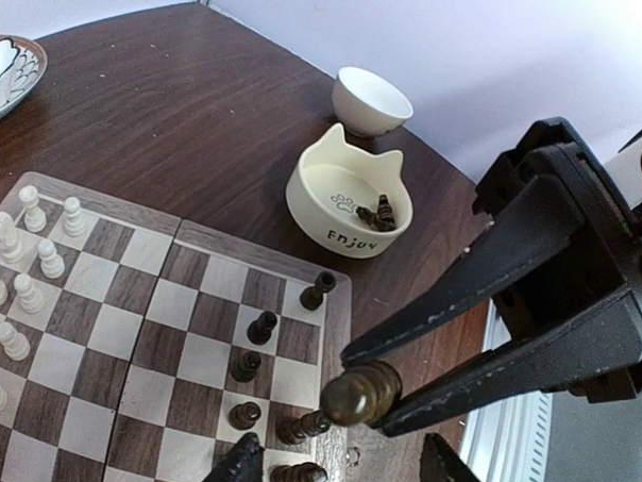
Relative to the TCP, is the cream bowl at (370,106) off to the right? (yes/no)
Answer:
yes
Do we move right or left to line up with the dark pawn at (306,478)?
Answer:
left
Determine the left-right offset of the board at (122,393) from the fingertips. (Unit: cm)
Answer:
left: 12.3cm
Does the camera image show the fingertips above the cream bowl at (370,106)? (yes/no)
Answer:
no
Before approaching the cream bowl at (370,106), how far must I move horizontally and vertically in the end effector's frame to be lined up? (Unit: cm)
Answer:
right: 3.3cm, up: 9.6cm
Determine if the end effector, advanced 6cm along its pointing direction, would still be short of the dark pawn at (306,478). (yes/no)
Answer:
no
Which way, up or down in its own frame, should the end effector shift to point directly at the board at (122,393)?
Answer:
down
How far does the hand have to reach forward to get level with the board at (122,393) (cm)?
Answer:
~5.9cm
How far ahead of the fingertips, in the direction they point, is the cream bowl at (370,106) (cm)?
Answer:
~39.1cm
